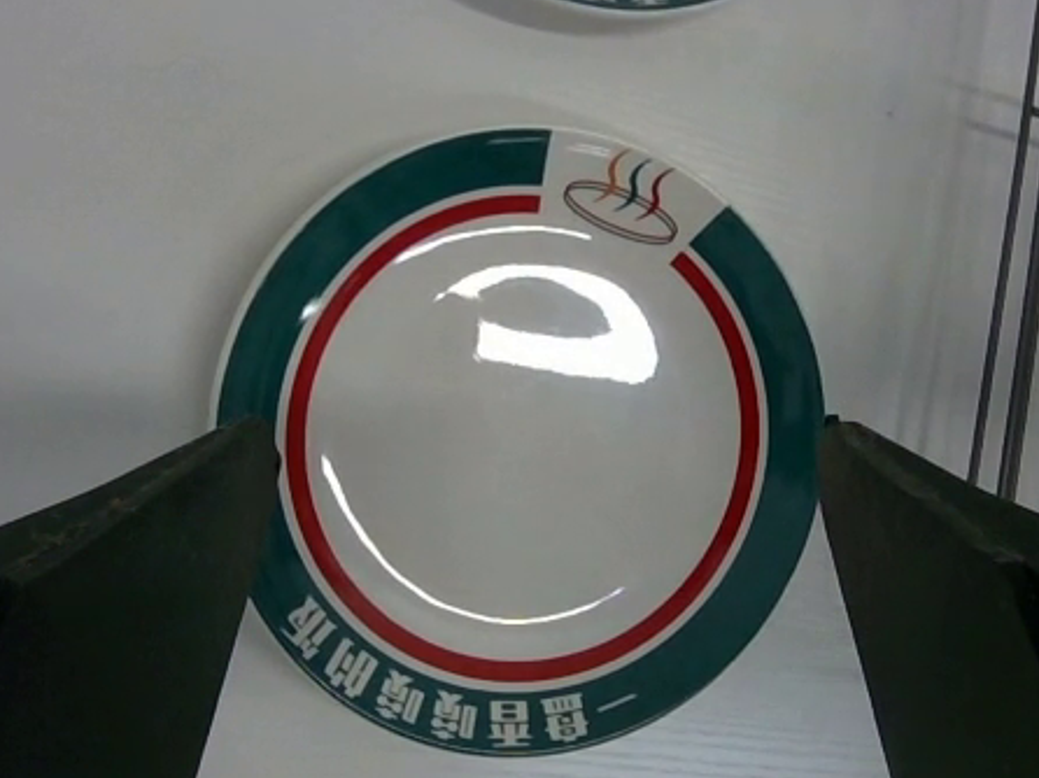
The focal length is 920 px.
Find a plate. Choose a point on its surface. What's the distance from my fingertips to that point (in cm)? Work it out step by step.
Where the fingertips would meet: at (540, 441), depth ≈ 14.9 cm
Plate: at (529, 362), depth ≈ 30.6 cm
Ahead = object depth - fingertip depth = 30.6 - 14.9 = 15.7 cm
Right of the fingertips ≈ -1.1 cm
Down from the fingertips ≈ -0.7 cm
Distance = √(ahead² + right² + down²) = √(15.7² + (-1.1)² + (-0.7)²) = 15.8 cm
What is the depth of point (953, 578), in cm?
9.5
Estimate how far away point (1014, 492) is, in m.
0.361
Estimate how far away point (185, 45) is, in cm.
28.2
